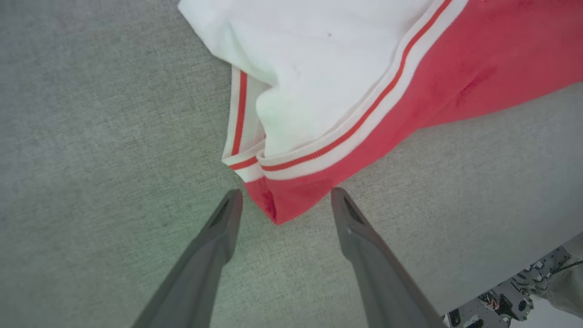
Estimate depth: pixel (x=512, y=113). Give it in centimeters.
17.5
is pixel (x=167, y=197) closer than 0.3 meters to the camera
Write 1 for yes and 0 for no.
1
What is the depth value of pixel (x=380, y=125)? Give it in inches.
5.9
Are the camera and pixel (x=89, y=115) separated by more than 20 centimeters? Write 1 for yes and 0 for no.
0
